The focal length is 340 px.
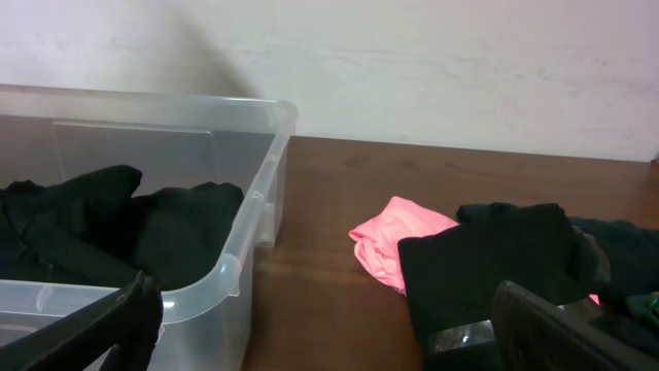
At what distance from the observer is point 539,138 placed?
1.958ft

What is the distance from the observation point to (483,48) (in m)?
0.54

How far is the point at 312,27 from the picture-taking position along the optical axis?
1.754ft

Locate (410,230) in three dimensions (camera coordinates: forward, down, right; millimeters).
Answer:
(340, 47, 85)

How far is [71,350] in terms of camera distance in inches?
2.58

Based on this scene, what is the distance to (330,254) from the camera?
35.9 cm

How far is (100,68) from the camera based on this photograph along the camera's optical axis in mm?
584

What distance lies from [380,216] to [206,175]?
0.21m

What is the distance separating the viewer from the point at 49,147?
395 mm

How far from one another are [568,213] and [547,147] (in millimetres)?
208

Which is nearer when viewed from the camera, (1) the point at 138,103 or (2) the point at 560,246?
(2) the point at 560,246

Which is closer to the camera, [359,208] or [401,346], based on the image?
[401,346]

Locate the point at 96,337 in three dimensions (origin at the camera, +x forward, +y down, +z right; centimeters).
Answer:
(7.2, 3.3, -5.0)

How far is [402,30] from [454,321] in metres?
0.46

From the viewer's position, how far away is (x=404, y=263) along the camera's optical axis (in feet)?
0.87

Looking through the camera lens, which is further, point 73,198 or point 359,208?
point 359,208

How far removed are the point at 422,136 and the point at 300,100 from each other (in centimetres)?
23.2
